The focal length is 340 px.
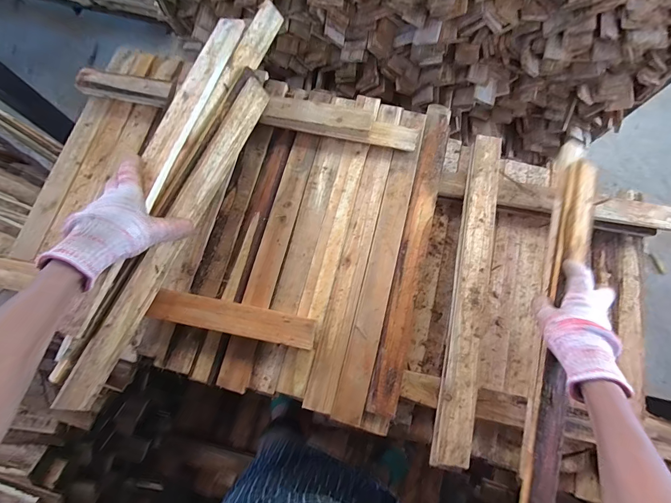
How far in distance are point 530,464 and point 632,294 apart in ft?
1.107

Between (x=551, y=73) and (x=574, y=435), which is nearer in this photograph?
(x=574, y=435)

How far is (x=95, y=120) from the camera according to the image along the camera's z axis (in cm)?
58.0

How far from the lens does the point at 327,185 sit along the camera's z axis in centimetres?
54.8

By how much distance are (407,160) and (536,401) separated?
1.278ft

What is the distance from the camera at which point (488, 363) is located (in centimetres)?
52.7

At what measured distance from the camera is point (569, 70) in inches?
43.29

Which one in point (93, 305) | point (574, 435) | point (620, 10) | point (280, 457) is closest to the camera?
point (93, 305)

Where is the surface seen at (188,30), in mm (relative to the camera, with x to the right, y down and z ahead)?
(-529, -796, 1228)

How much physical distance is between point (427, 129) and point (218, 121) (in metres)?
0.339

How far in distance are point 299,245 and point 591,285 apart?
392 mm

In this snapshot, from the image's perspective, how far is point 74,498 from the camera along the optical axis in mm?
1081

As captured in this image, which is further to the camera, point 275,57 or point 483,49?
point 275,57

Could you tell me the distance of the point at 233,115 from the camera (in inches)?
19.59

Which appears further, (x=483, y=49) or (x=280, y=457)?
(x=483, y=49)

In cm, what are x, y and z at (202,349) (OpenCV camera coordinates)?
(-19.0, 14.1, 48.8)

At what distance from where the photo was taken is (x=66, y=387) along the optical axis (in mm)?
391

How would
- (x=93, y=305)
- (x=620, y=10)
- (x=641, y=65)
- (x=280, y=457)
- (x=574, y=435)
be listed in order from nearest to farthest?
(x=93, y=305)
(x=574, y=435)
(x=280, y=457)
(x=620, y=10)
(x=641, y=65)

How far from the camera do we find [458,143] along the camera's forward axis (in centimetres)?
64.3

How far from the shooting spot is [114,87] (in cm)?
55.0

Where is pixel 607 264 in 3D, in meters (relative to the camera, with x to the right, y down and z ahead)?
(0.454, 0.021, 0.571)

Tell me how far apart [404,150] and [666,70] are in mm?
1133

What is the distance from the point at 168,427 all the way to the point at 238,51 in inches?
55.54
